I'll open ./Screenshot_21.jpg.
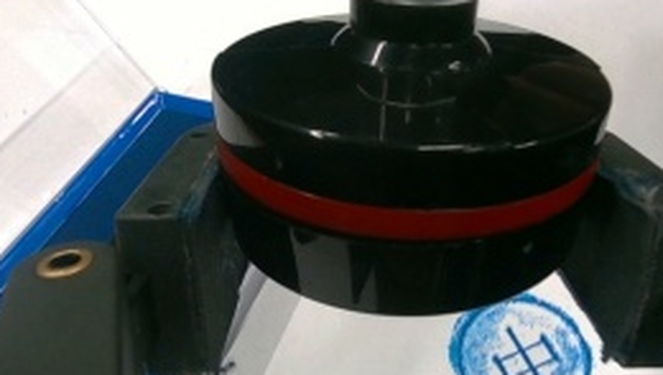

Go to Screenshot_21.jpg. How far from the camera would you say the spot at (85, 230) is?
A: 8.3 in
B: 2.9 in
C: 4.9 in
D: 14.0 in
A
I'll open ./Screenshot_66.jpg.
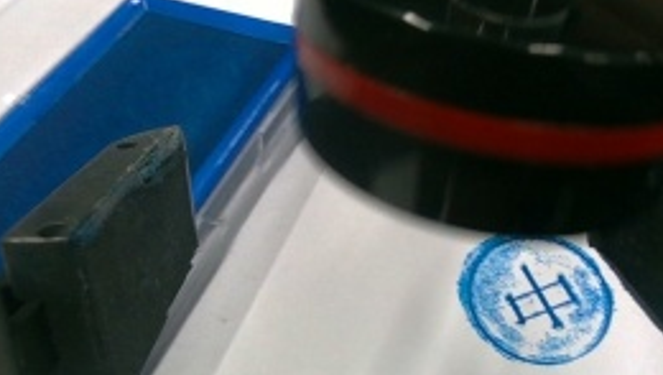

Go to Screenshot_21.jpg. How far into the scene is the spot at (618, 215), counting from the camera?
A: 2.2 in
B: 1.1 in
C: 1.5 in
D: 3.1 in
D
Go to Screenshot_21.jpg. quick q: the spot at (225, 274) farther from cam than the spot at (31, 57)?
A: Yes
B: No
B
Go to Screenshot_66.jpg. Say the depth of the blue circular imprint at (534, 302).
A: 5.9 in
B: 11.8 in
A
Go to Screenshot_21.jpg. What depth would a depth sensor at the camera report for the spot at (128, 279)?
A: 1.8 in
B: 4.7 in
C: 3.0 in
C
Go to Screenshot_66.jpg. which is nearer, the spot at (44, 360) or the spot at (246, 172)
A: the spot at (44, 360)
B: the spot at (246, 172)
A
